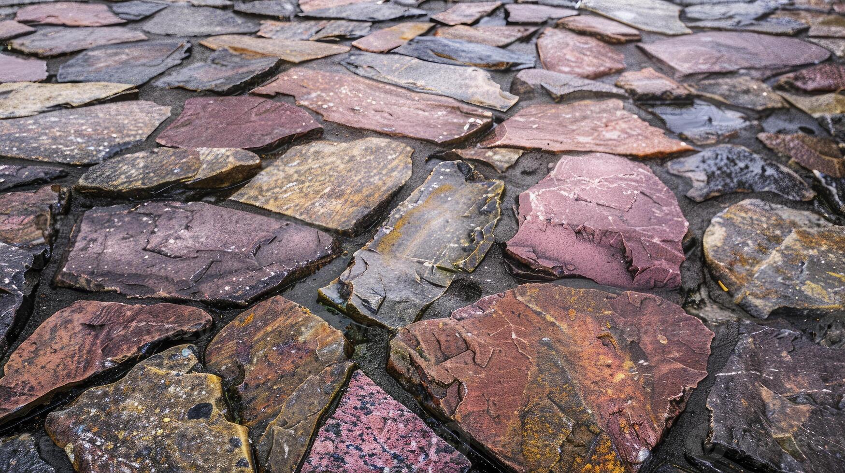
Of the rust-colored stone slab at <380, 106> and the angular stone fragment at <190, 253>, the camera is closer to the angular stone fragment.
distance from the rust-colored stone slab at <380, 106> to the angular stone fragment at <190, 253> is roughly 41 centimetres
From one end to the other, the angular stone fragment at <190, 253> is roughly 30 centimetres.
